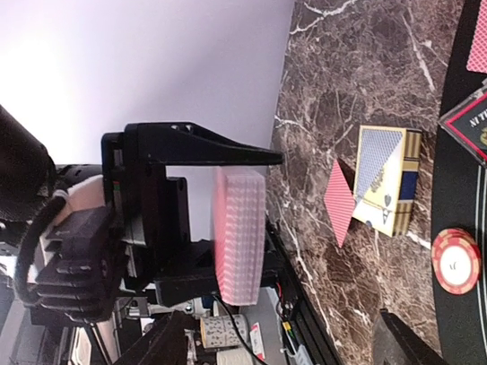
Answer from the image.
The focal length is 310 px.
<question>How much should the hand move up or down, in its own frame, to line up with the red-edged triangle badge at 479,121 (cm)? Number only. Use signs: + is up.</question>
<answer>4.5</answer>
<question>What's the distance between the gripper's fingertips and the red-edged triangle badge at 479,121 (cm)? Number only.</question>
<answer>17.6</answer>
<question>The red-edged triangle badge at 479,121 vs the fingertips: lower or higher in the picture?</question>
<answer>higher</answer>
